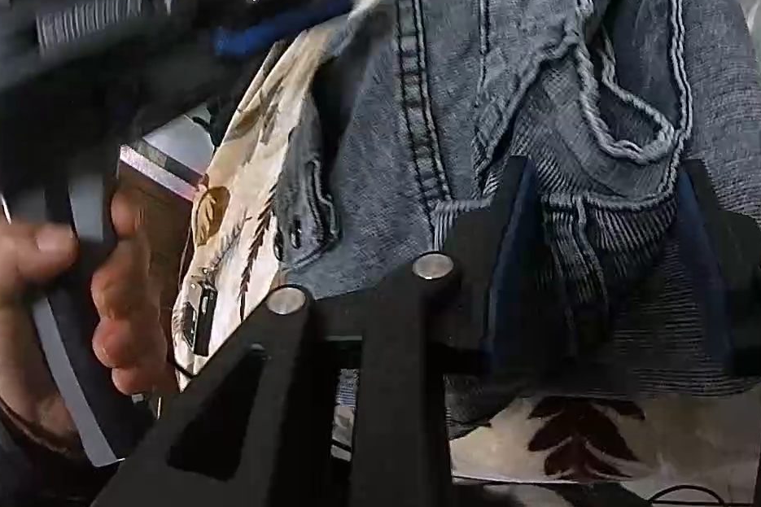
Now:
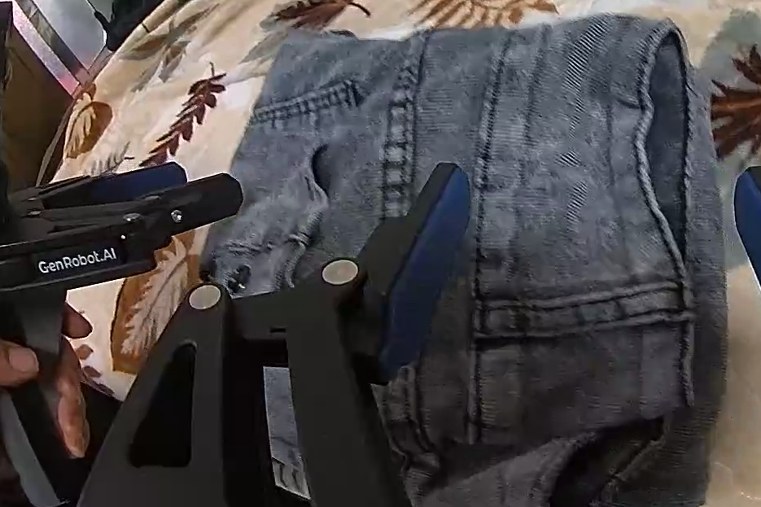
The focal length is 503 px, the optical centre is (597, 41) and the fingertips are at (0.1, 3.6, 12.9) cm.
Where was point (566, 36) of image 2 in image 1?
out of view
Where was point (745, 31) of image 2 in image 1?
out of view
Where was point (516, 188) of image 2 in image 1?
[517, 46]
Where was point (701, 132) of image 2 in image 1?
out of view
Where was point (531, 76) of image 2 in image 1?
out of view
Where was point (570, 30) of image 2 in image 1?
out of view
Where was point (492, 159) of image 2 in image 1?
[492, 26]
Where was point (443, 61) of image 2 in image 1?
out of view
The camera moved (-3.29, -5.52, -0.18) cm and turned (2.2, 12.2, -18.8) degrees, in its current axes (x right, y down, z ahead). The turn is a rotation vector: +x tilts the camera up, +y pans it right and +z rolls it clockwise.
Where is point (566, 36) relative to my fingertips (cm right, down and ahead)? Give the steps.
Match in image 1: out of view, so can't triangulate
Depth by eye ≈ 19.3 cm
Right of the camera = (x − centre x) × depth ÷ focal length = (566 − 597) × 19.3 ÷ 503 = -1.2 cm
Down from the camera = (y − centre y) × depth ÷ focal length = (36 − 41) × 19.3 ÷ 503 = -0.2 cm
Offset = (right, down, depth) − fingertips = (-1.2, -0.2, 19.3) − (0.1, 3.6, 12.9) = (-1.3, -3.8, 6.4) cm
Would the fingertips close on that exact spot? no
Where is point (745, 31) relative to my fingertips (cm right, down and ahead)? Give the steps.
Match in image 1: out of view, so can't triangulate
Depth by eye ≈ 26.6 cm
Right of the camera ≈ 8.1 cm
Down from the camera ≈ -0.5 cm
Offset = (right, down, depth) − fingertips = (8.1, -0.5, 26.6) − (0.1, 3.6, 12.9) = (8.0, -4.1, 13.7) cm
Would the fingertips close on that exact spot? no
